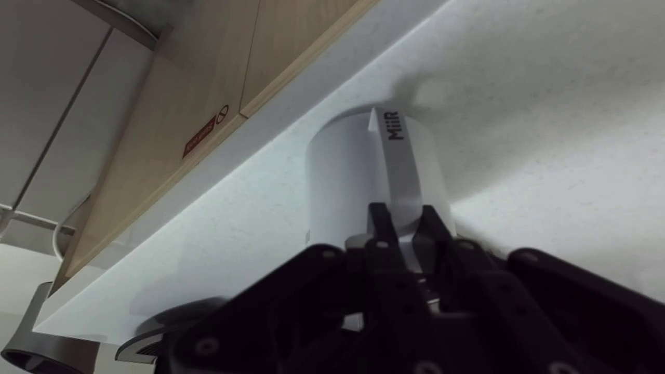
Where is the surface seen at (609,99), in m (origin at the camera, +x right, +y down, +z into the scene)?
(0.161, -0.052, 0.224)

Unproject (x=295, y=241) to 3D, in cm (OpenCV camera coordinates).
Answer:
(-3.8, 5.1, 36.9)

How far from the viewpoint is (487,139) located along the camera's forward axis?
0.824 feet

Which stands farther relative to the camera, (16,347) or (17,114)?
(17,114)

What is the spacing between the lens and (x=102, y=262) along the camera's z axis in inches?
18.01

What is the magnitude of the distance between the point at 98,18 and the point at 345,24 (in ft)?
3.37

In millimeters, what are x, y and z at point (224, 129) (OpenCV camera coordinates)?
(-107, -58, 369)

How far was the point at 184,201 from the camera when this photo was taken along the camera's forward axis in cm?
32.5

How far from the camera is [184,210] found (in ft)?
1.05

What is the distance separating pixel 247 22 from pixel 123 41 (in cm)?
73.3

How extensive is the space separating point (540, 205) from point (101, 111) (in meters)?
0.94

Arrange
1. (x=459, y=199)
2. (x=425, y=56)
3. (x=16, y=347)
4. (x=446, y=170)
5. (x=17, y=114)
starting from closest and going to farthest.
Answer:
1. (x=425, y=56)
2. (x=446, y=170)
3. (x=459, y=199)
4. (x=16, y=347)
5. (x=17, y=114)

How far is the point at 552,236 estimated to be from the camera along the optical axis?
365 mm

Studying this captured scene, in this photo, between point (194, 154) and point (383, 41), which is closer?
point (383, 41)

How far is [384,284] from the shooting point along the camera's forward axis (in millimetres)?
99

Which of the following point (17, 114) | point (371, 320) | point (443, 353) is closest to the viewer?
point (443, 353)

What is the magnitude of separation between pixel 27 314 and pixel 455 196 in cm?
88.4

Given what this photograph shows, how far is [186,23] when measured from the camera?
2.975ft

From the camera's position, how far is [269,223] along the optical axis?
33.9cm

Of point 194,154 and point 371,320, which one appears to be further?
point 194,154

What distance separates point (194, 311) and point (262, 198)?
325mm

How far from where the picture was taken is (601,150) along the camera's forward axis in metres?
0.26

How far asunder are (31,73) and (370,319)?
1003 mm
